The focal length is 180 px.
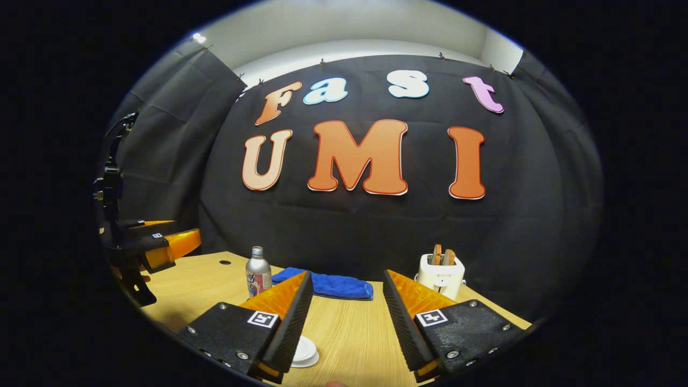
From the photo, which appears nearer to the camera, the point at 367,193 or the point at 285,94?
the point at 367,193

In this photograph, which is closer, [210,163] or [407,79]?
[407,79]

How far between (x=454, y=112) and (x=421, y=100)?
0.489 ft

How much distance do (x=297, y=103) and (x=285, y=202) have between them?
0.602 m

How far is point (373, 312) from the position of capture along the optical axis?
14.92 inches

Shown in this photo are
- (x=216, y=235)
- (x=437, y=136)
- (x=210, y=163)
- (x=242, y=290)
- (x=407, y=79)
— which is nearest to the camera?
(x=242, y=290)

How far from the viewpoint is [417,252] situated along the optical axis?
0.537 m

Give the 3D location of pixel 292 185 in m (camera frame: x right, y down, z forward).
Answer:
(-0.216, -0.059, 0.671)

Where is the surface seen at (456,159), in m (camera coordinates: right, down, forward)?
(0.376, -0.147, 0.483)

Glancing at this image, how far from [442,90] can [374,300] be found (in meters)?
0.979

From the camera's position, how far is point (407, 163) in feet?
1.785

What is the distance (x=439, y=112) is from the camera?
1.693ft

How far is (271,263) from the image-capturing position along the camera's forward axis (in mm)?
671

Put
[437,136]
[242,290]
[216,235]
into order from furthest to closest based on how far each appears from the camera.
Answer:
[216,235] > [437,136] > [242,290]

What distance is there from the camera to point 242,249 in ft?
2.311

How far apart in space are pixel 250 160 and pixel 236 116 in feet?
1.884

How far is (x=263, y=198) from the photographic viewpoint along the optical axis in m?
0.703

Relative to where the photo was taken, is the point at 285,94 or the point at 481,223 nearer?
the point at 481,223

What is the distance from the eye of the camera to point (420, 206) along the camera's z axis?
532mm

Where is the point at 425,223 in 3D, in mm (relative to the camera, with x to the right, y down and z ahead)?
(268, 96, 526)

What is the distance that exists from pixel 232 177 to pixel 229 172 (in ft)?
0.185

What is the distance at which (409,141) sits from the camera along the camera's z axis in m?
0.544

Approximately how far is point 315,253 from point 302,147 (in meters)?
0.497
